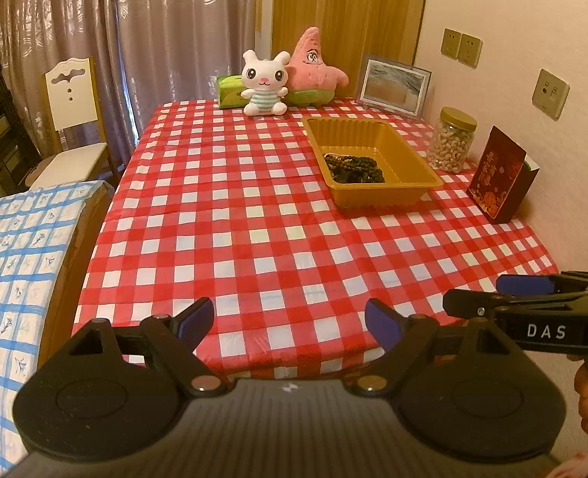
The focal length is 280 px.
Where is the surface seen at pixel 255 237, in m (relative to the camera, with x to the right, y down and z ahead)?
(-0.054, -0.002, 0.398)

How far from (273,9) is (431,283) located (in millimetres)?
789

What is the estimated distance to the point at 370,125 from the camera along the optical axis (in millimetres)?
586

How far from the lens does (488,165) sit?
0.441 meters

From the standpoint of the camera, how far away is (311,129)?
0.573m

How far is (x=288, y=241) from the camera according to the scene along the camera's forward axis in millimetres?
399

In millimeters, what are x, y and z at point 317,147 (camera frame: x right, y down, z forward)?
(41, -157, 472)

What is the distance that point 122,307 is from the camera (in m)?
0.295

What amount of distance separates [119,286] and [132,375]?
320 millimetres

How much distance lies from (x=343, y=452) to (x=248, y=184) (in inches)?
18.67

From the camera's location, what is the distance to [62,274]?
61.6cm

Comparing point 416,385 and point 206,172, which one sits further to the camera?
point 206,172

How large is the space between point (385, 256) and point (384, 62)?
0.656 metres

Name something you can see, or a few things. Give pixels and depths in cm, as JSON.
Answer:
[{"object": "bench", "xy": [236, 219], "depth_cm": 42.1}]

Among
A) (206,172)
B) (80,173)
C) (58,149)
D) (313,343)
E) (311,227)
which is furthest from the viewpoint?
(58,149)

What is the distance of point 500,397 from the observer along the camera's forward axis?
1.77 inches

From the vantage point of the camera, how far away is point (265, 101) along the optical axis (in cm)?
66.4

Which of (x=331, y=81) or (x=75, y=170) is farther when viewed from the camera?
(x=75, y=170)
